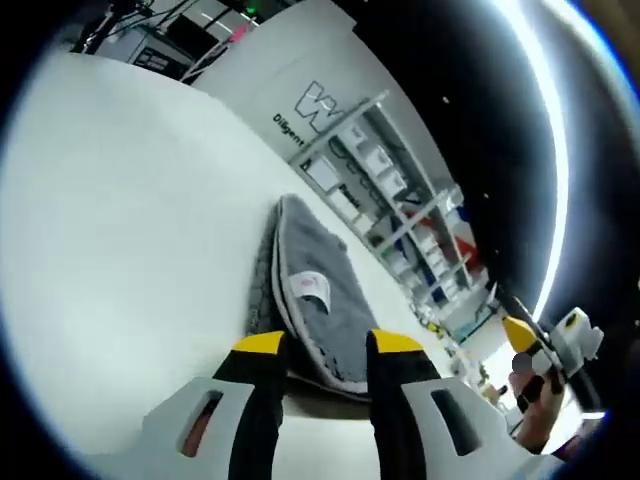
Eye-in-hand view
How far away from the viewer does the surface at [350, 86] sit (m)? 2.280 m.
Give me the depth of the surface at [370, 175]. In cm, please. 222.9 cm.
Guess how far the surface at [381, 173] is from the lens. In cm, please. 229.9 cm.
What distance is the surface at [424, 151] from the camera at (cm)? 291.2 cm.
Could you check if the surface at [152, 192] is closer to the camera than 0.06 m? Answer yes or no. No.
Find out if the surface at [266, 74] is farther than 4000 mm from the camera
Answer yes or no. No.
